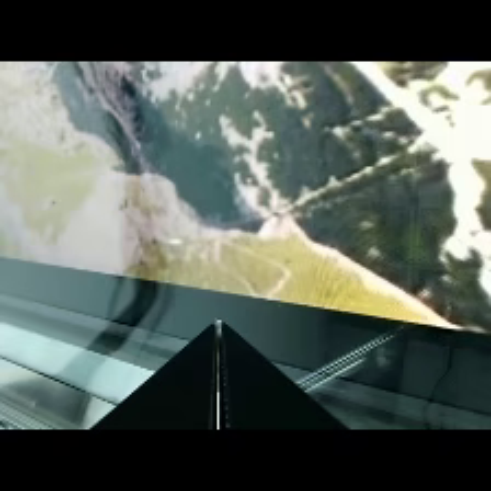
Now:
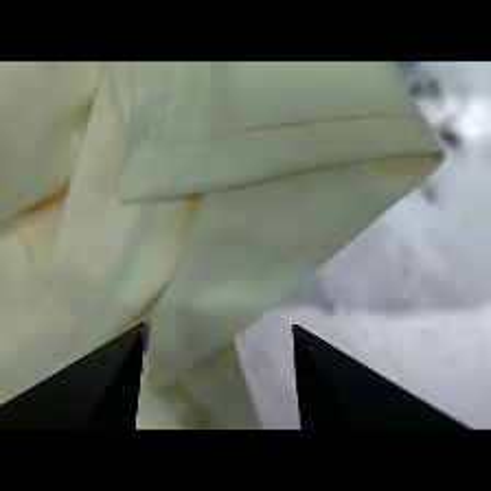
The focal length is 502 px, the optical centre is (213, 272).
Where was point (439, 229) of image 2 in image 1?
out of view
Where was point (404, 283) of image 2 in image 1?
out of view
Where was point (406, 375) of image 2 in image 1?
out of view
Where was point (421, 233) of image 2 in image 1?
out of view
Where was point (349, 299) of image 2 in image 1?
out of view
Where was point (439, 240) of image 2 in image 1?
out of view
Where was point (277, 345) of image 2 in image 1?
out of view
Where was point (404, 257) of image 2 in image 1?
out of view
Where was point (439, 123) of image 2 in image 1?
out of view
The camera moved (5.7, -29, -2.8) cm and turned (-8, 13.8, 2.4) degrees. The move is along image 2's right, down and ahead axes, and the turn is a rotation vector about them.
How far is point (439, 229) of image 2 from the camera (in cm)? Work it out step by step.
Same point in image 1: out of view, so can't triangulate
Estimated depth ≈ 18.0 cm
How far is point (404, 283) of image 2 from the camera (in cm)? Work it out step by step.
Same point in image 1: out of view, so can't triangulate
Estimated depth ≈ 19.1 cm
